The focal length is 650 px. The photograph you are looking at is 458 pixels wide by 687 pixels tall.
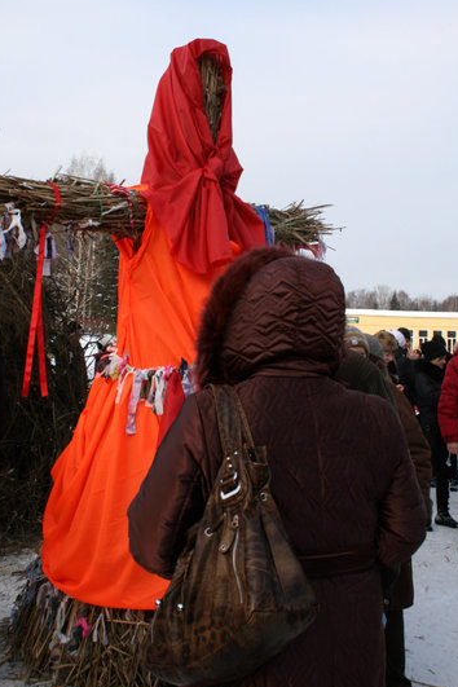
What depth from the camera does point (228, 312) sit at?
5.32 ft

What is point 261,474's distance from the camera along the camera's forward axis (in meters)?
1.40

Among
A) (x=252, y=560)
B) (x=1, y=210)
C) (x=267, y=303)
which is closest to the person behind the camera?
(x=252, y=560)

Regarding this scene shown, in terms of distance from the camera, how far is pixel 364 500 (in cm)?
160

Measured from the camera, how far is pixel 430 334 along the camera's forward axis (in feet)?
133

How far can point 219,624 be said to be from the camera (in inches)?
52.1

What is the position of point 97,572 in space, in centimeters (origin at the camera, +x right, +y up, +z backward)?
(-61, -105, -305)

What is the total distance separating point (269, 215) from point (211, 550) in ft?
8.69

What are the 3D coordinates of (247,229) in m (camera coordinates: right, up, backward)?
(0.10, 0.61, -3.45)

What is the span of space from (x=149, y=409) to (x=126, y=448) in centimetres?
21

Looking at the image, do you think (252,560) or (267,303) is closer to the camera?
(252,560)

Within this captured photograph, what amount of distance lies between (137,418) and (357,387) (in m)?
1.24

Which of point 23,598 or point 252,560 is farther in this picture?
point 23,598

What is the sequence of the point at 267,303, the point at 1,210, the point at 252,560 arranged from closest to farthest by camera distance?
the point at 252,560, the point at 267,303, the point at 1,210

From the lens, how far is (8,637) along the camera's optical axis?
11.7 feet

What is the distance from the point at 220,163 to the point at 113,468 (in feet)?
5.30

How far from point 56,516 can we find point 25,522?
7.74 ft

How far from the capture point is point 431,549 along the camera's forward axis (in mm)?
5506

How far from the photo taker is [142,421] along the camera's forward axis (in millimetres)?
3152

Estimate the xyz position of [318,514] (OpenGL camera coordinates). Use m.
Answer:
(0.21, -0.40, -1.53)

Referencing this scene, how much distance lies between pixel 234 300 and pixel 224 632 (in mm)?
744

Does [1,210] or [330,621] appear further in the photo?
[1,210]

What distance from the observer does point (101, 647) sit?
122 inches
